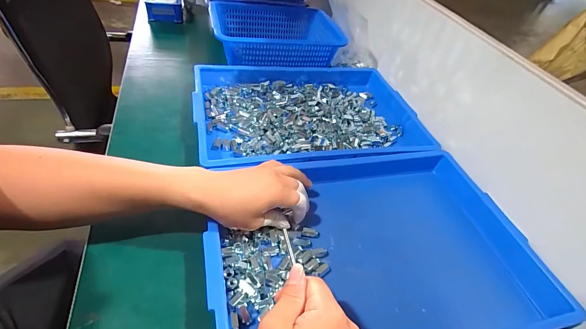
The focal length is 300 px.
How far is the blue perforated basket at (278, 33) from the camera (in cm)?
73.5
